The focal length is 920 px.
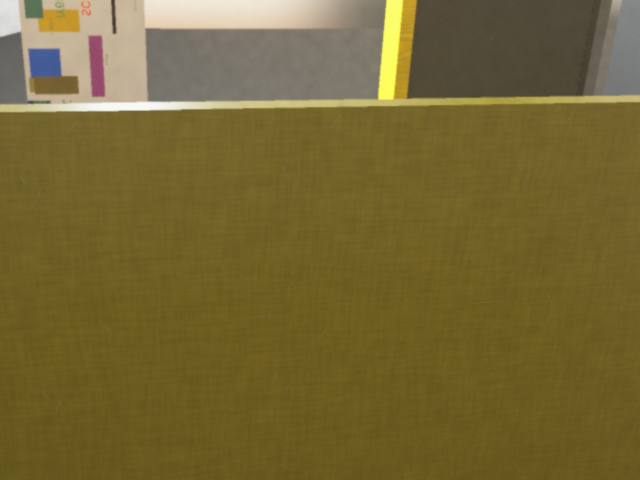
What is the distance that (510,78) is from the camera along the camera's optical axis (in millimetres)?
1327

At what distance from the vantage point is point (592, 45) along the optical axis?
126.7 cm

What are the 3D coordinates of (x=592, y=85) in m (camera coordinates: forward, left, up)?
(1.398, -0.413, 0.234)

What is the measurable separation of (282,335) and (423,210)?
203mm

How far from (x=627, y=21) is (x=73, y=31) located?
1.59 meters

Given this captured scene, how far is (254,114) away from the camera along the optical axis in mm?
874

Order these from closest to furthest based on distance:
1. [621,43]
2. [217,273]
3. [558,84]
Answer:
[217,273], [558,84], [621,43]

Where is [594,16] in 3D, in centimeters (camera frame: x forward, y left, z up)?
(125.0, -37.2, 30.3)

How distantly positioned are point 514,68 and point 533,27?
64 millimetres

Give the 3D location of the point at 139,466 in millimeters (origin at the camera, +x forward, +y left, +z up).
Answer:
(1040, 203, -255)

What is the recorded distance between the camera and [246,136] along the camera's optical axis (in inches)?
34.74

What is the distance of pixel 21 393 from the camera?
0.96 metres

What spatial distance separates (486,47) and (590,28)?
0.15 meters

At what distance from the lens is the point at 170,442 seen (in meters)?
1.03

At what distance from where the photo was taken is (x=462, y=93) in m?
1.36

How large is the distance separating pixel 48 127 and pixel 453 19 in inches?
27.11

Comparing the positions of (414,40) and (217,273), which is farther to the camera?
(414,40)

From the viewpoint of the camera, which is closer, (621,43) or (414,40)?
(414,40)

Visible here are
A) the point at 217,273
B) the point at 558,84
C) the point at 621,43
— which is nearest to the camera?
the point at 217,273

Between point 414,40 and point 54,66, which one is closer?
point 414,40

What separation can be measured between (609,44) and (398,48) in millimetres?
3620

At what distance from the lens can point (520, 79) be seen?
4.338 ft

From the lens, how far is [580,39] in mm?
1267
